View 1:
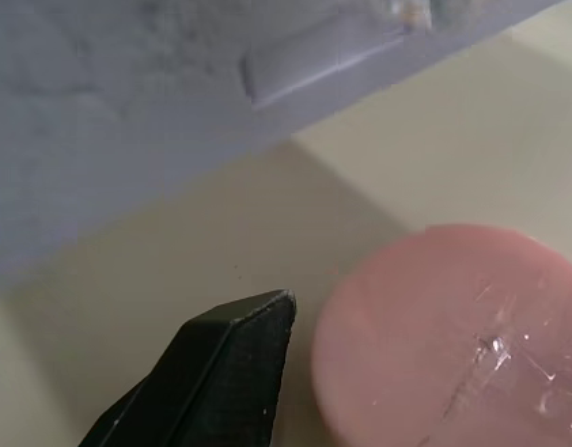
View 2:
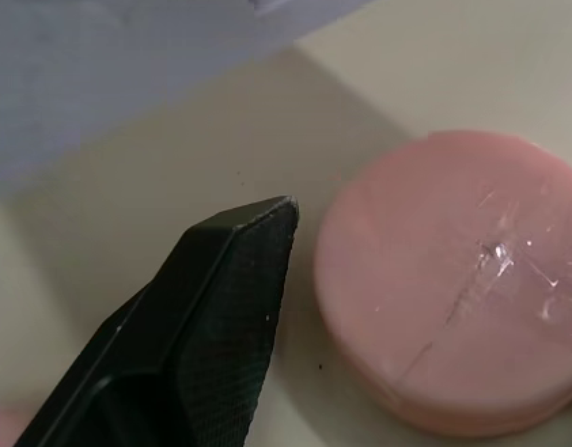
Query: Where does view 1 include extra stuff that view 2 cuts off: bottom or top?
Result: top
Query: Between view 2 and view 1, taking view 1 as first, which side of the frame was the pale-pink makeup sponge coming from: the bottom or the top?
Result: the bottom
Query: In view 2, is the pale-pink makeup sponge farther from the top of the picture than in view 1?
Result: no
